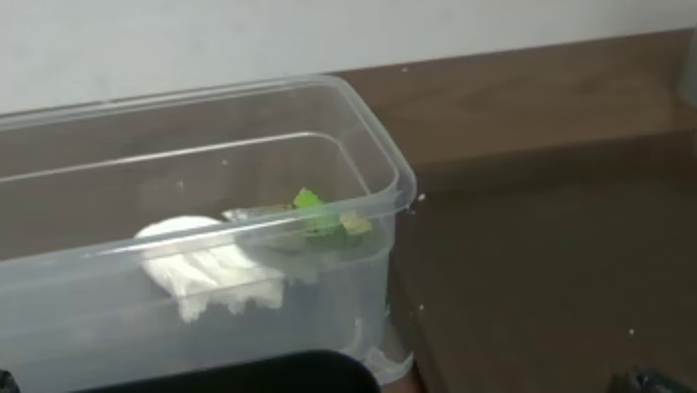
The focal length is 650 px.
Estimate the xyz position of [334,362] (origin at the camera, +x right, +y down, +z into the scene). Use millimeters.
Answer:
(-6, 67, 264)

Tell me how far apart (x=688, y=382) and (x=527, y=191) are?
165 millimetres

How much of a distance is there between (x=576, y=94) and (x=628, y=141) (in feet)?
0.343

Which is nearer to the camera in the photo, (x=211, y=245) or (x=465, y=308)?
(x=211, y=245)

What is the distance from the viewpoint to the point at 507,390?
0.301m

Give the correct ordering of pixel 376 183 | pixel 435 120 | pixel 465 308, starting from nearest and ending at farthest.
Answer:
pixel 376 183 < pixel 465 308 < pixel 435 120

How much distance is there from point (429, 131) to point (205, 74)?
0.714 ft

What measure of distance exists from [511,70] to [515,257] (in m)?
0.281

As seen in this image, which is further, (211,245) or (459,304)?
(459,304)

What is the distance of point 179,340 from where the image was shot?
10.65 inches

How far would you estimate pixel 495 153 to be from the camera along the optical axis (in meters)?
0.466

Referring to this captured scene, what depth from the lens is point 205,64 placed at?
1.911 feet

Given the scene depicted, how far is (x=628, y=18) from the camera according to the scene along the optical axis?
0.668m

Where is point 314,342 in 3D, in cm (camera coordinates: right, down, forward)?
(-1.6, 6.7, 29.8)

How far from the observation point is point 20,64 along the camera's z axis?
54.2 cm

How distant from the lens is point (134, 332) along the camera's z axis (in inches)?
10.30

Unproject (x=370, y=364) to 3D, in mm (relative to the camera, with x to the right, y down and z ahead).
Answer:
(10, 79, 308)

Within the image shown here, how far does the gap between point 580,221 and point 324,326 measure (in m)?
0.198

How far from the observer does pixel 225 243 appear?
0.250 meters

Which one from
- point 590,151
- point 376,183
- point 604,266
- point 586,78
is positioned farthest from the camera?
point 586,78

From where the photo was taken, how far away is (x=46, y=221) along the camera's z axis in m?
0.355

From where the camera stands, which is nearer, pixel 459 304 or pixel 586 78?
pixel 459 304

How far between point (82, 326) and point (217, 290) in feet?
0.180
